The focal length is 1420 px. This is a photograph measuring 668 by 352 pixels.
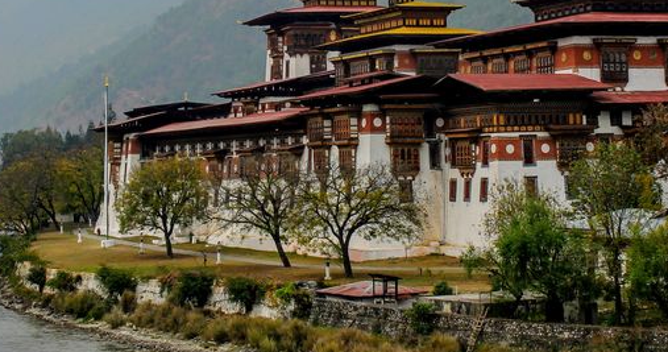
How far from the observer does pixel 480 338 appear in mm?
50941

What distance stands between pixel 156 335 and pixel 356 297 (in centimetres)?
1066

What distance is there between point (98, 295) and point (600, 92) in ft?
93.2

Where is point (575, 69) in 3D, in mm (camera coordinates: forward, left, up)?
(78735, -13314, 5894)

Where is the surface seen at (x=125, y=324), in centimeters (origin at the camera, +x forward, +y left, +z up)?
(6620, 969, -693)

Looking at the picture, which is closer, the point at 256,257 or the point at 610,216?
the point at 610,216

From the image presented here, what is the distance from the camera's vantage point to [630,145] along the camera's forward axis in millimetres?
66894

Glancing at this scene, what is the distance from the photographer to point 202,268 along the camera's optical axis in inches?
2865

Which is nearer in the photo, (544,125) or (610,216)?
(610,216)

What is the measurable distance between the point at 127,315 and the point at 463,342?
21461 millimetres

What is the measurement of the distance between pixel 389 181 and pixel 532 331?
24886mm

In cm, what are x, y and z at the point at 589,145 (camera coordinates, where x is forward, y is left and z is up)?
(7376, -1322, 157)

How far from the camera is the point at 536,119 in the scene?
72.8 m

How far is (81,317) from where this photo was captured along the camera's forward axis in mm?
69980

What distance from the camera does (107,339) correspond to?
62757 mm

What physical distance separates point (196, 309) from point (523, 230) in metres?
19.0

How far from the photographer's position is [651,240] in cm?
4904

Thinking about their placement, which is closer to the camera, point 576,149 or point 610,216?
point 610,216

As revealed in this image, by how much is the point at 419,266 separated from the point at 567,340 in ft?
70.2

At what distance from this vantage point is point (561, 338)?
48685mm

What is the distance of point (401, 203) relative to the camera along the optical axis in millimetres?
72551
